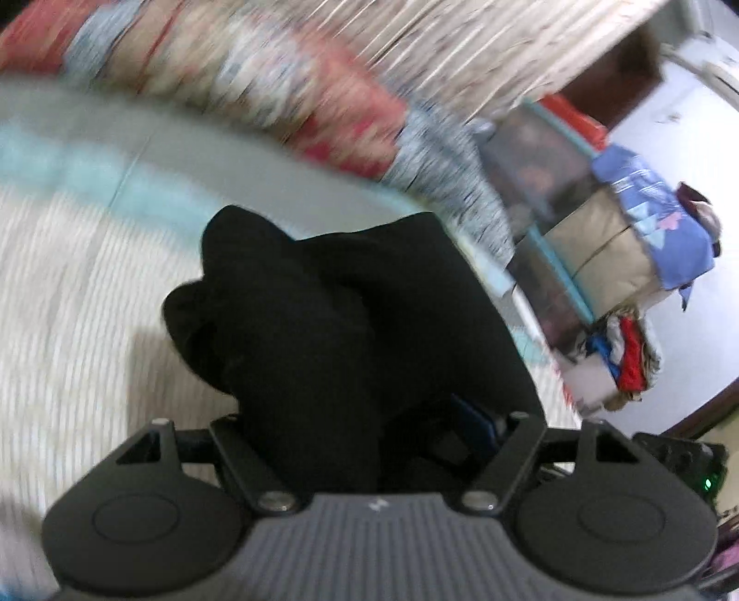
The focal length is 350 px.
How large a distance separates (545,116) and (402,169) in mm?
876

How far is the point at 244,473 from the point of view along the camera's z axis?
6.8 cm

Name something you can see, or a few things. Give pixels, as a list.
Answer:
- black pants [332, 323]

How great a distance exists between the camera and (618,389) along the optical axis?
0.771 m

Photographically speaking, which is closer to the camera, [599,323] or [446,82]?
[599,323]

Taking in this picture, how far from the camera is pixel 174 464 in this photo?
0.069m

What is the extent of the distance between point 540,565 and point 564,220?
1.100 m

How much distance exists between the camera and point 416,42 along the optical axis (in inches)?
36.43

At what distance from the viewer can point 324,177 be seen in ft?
1.834

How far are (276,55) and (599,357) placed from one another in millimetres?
1049

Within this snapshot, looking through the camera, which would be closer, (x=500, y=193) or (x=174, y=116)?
(x=174, y=116)

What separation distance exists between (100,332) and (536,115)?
1.474 m

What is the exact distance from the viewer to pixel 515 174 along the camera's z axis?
1123 mm

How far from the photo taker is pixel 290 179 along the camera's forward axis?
0.487 m

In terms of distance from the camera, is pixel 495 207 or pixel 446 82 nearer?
pixel 495 207

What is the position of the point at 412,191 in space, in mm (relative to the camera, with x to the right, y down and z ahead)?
(74, -276, 710)

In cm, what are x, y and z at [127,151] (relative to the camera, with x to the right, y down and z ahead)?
(-28.9, -19.3, 28.3)

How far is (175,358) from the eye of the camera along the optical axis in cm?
22.5
